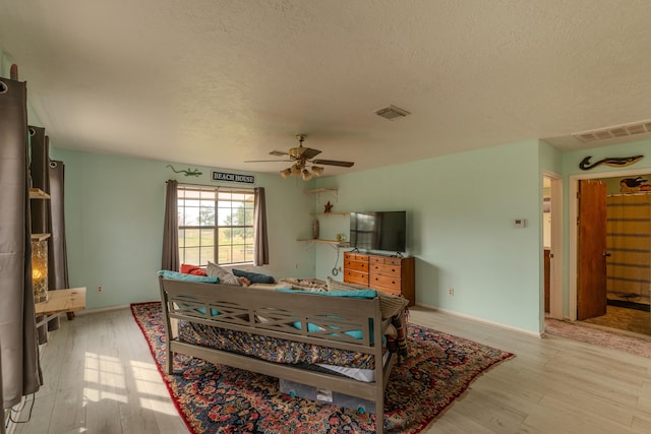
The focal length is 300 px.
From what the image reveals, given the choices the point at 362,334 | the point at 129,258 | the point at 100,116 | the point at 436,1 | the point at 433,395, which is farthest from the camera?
the point at 129,258

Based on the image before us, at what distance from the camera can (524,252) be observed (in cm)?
375

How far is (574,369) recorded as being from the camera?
286 centimetres

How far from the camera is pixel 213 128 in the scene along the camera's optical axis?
10.9ft

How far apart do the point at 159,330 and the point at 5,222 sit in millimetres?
2917

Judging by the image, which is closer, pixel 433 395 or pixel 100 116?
pixel 433 395

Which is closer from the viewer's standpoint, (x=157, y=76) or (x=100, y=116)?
(x=157, y=76)

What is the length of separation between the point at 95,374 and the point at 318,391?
84.5 inches

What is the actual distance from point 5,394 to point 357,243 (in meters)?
4.82

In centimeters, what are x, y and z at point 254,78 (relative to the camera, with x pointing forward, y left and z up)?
(217, 52, 102)

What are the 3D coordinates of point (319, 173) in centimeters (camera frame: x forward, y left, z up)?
(360, 7, 53)

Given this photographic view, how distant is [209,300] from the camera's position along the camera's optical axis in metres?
2.45

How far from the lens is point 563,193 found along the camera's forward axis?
430 centimetres

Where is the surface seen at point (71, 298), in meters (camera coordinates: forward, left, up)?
(2.12, 1.82, -0.58)

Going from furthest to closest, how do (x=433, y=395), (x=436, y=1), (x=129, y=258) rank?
1. (x=129, y=258)
2. (x=433, y=395)
3. (x=436, y=1)

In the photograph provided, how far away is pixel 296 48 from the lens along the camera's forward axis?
179 centimetres

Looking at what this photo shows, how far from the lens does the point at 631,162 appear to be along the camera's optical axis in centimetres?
369

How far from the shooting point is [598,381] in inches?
104

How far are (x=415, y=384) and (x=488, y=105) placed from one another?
8.31 feet

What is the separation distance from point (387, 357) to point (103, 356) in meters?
2.95

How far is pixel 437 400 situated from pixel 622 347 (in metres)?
2.68

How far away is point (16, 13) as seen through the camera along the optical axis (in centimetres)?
149

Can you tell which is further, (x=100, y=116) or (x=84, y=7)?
(x=100, y=116)
